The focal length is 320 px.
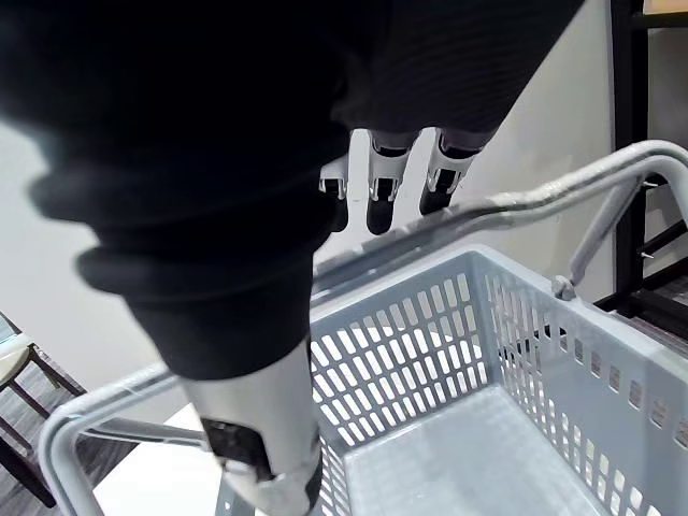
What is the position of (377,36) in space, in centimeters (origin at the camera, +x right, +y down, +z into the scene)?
(0.8, -4.5, 6.2)

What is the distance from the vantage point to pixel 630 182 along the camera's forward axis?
0.367 feet

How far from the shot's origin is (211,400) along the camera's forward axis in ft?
0.229

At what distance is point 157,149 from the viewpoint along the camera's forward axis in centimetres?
4.6

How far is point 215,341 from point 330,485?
285 mm

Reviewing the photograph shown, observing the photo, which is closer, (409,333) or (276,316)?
(276,316)

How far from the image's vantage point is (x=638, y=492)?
7.73 inches

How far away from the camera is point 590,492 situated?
227 millimetres

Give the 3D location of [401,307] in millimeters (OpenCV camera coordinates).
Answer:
(62, 35, 305)

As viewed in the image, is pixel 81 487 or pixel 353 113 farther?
pixel 81 487

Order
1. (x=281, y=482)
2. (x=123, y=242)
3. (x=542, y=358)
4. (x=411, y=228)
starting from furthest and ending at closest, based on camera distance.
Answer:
1. (x=542, y=358)
2. (x=411, y=228)
3. (x=281, y=482)
4. (x=123, y=242)

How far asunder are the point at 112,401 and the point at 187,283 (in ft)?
0.340

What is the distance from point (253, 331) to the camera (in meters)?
0.063

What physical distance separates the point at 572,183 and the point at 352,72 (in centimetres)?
9.2

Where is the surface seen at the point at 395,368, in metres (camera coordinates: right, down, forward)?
(0.056, 0.092, 0.304)

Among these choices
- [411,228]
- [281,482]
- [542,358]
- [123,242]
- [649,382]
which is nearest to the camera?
[123,242]

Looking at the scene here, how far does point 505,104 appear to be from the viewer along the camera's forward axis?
8.6 cm

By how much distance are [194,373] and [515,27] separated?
0.313 feet

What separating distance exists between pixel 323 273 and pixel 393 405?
0.850 feet

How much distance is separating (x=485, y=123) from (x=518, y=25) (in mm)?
25

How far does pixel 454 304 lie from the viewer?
332 mm

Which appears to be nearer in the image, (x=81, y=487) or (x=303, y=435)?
(x=303, y=435)

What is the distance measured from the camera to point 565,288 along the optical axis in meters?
0.203
